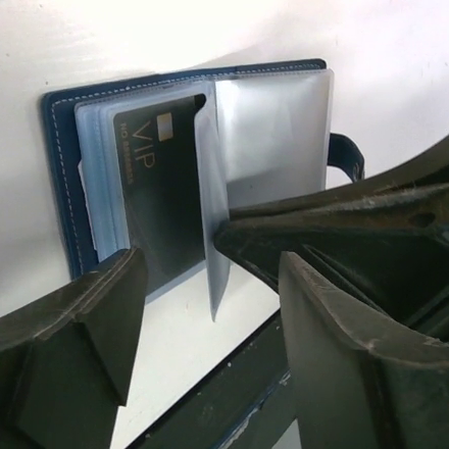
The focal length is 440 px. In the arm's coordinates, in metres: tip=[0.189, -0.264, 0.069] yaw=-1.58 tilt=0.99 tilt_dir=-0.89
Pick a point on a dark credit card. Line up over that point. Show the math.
Dark credit card: pixel (153, 128)
Where the gripper would land: (115, 222)
Error right in the picture: about 0.021 m
Error up in the picture: about 0.036 m
Picture right, in the arm's axes = (cos(yaw), sin(yaw)) = (cos(-1.58), sin(-1.58)) = (-0.009, -1.000)
Picture up, in the arm's axes = (-sin(yaw), cos(yaw)) = (1.000, -0.009)
Move = error right * picture right + error up * picture up = 0.021 * (-0.009, -1.000) + 0.036 * (1.000, -0.009) = (0.036, -0.021) m
Goal = tip + move = (0.189, -0.264) + (0.036, -0.021) = (0.225, -0.285) m
Distance to move = sqrt(0.036^2 + (-0.021)^2) = 0.042 m
Already lined up (within 0.02 m)? 0.042 >= 0.02, so no
